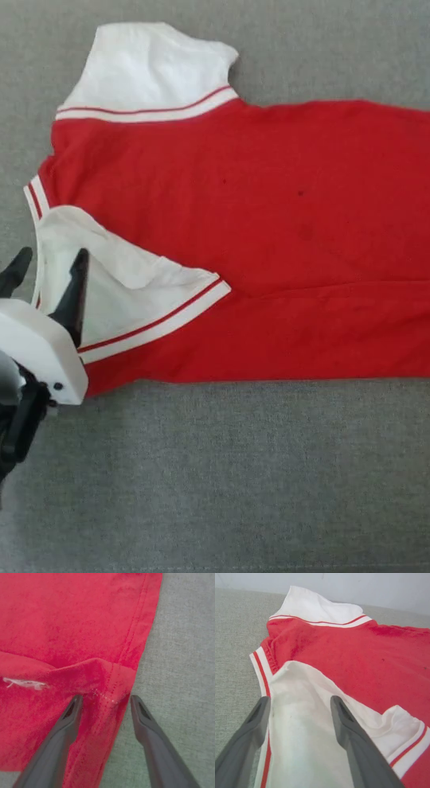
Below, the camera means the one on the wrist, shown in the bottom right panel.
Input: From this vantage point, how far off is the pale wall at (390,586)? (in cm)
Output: It's roughly 50.2 cm from the lens.
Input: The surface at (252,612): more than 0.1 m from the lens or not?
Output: Yes.
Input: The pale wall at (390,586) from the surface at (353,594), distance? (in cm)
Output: That's roughly 11.6 cm.
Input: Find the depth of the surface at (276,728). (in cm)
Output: I'd say 12.7 cm.
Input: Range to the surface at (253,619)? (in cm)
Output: The camera is 21.6 cm from the surface at (253,619).
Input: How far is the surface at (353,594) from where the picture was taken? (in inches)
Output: It's roughly 19.6 in from the lens.
